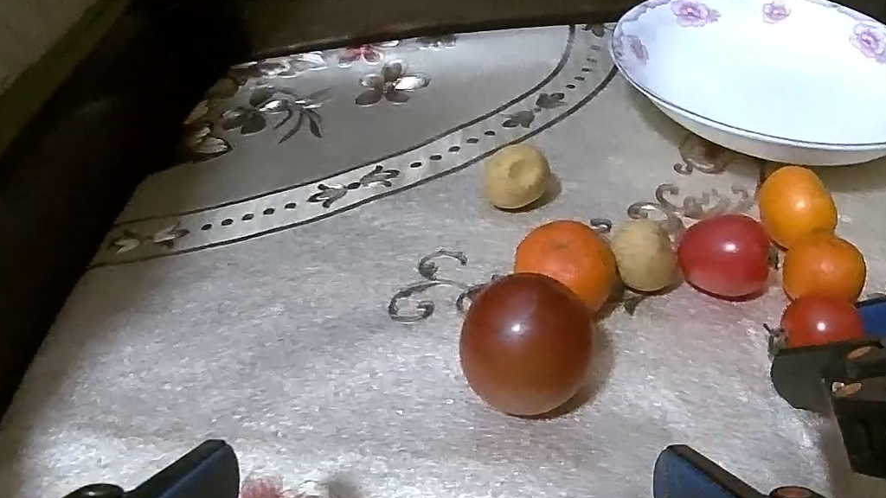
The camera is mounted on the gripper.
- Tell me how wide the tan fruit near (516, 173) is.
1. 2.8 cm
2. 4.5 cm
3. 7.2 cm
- 1.
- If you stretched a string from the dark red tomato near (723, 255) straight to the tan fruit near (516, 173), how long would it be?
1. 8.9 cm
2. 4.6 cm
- 1.
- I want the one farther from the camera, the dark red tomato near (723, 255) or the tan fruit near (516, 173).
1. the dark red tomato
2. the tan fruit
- 2.
